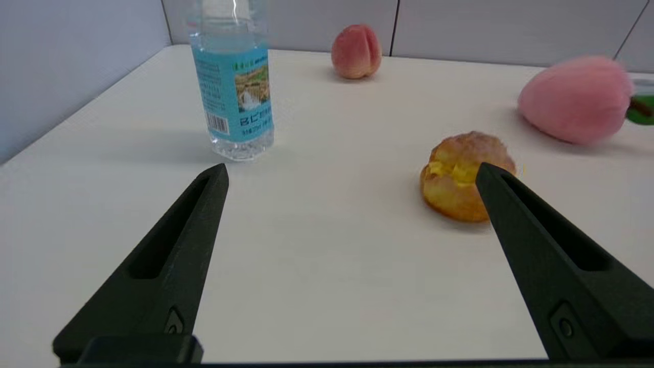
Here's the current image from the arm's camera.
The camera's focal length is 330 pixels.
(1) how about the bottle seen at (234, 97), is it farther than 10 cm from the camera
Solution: yes
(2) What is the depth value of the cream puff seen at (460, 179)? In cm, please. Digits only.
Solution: 27
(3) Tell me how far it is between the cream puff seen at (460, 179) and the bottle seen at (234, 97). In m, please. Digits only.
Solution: 0.20
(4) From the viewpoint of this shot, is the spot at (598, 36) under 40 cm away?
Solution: no
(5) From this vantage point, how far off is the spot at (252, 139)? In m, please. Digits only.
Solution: 0.32
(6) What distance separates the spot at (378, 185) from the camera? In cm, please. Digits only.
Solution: 31
